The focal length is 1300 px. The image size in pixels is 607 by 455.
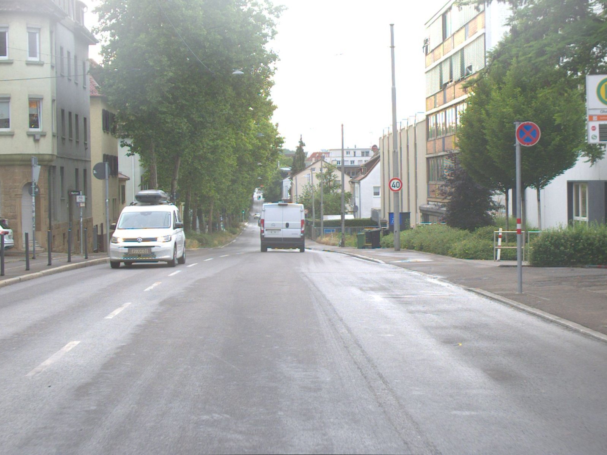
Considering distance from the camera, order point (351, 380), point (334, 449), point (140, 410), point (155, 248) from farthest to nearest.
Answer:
point (155, 248)
point (351, 380)
point (140, 410)
point (334, 449)

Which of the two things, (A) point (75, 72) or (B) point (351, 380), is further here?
(A) point (75, 72)

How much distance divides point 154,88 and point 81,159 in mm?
10442

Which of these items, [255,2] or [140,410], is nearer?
[140,410]

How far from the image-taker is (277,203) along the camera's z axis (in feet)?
193

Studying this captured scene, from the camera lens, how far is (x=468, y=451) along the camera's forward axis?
8271mm

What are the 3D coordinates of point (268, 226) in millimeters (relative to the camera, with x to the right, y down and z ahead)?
(-1567, -25, 58431)

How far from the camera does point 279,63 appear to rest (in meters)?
62.3

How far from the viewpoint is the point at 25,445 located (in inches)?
335

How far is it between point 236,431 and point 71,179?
188 feet

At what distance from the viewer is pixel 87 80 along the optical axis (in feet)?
234

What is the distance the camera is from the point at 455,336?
15654 mm

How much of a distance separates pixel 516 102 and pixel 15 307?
25.7 metres

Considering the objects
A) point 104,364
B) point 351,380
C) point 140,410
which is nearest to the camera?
point 140,410

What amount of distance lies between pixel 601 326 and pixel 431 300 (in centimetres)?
519

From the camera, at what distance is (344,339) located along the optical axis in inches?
598

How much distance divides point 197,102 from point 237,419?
51.7 metres

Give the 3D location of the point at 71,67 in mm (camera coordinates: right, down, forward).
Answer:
(-11724, -8036, 65591)

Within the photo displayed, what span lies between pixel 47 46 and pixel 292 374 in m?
50.1

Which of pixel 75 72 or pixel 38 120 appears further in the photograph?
pixel 75 72

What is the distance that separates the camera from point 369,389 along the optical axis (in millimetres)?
11049

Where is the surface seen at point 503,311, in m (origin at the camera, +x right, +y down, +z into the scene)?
(3.08, 1.27, 19.97)

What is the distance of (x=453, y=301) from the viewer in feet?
71.0
